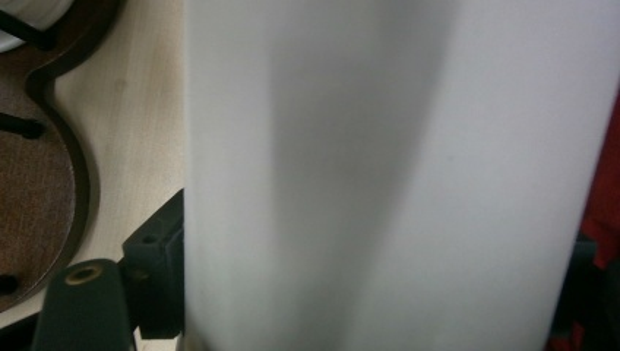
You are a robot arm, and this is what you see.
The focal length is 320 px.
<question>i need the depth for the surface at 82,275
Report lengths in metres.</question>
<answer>0.066 m</answer>
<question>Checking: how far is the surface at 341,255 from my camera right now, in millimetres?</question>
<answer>58 mm</answer>
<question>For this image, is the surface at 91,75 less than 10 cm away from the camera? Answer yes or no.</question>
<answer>no</answer>
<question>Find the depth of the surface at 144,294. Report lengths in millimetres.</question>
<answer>72 mm</answer>
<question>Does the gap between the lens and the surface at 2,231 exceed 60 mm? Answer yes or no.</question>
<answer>yes</answer>
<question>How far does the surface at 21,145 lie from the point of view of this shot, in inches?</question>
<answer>5.2 in</answer>
